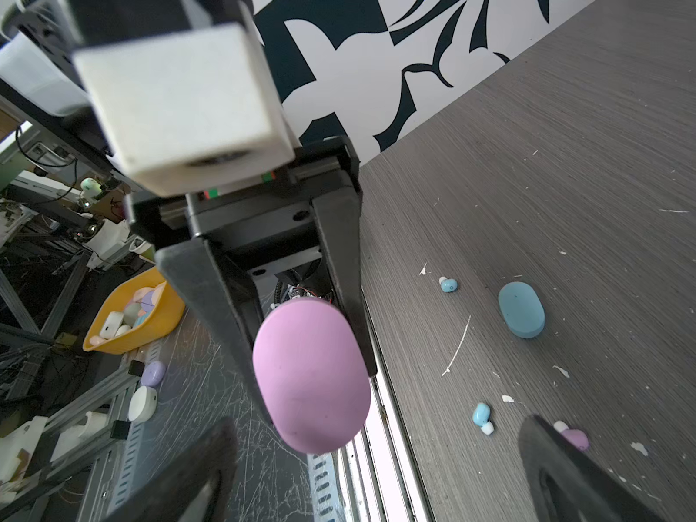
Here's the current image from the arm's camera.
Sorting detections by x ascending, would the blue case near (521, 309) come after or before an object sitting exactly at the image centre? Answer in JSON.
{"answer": "after"}
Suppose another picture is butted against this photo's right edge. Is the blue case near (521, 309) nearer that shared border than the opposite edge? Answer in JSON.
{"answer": "yes"}
